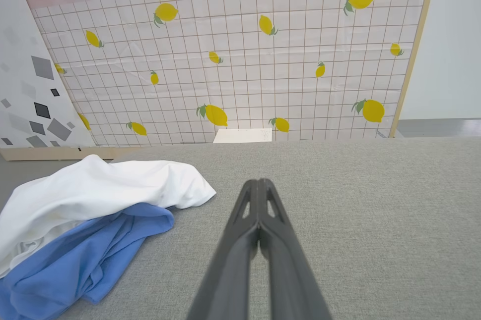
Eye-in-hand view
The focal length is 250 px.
<question>Am I right that the garment at 74,270 is wider than 0.05 meters? Yes or no?</question>
<answer>Yes</answer>
<question>camera to the garment at 74,270 distance pls
I need it in m. Tell me briefly.</question>
<answer>Its depth is about 0.208 meters.</answer>
